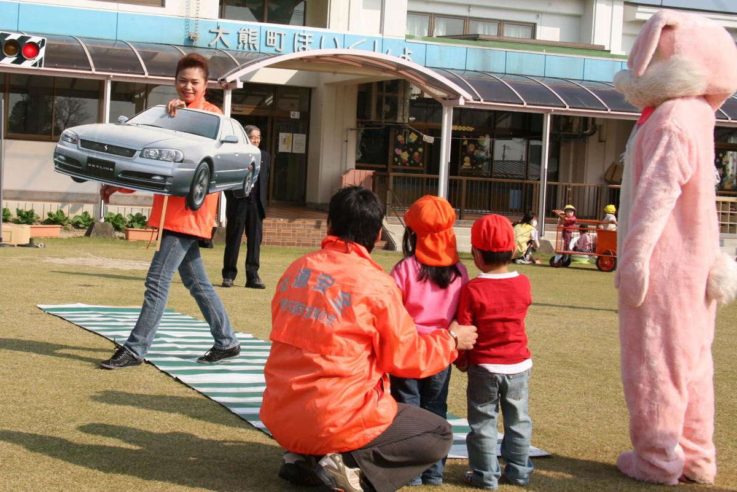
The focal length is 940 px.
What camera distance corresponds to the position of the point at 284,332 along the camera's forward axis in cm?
367

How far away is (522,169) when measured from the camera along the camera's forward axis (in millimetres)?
24500

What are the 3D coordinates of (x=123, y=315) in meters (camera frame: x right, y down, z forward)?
(-2.06, 0.58, 7.95)

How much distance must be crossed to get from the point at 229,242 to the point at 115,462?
675 centimetres

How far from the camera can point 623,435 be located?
16.5ft

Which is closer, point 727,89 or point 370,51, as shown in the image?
point 727,89

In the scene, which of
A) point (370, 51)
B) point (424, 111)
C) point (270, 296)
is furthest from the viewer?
point (424, 111)

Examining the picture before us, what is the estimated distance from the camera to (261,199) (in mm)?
10789

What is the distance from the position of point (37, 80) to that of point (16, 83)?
1.44 ft

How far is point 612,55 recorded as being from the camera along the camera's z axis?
78.1 feet

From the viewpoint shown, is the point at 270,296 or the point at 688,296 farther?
the point at 270,296

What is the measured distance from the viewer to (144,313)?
19.0 ft

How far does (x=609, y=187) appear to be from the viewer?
2284 cm

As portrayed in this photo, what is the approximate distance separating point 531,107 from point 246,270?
1119 cm

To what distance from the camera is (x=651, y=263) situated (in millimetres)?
4180

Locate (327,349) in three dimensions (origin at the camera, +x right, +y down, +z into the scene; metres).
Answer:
(-0.15, 0.39, 3.57)

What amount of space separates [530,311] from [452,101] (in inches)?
403

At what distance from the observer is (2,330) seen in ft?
22.5

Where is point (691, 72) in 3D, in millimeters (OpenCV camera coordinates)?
(1454, -779, 4246)

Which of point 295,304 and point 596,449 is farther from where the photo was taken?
point 596,449

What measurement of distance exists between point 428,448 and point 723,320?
7366 millimetres

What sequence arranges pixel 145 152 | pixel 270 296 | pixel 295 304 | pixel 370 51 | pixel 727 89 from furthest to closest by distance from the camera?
pixel 370 51 > pixel 270 296 > pixel 145 152 > pixel 727 89 > pixel 295 304

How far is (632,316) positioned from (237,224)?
697cm
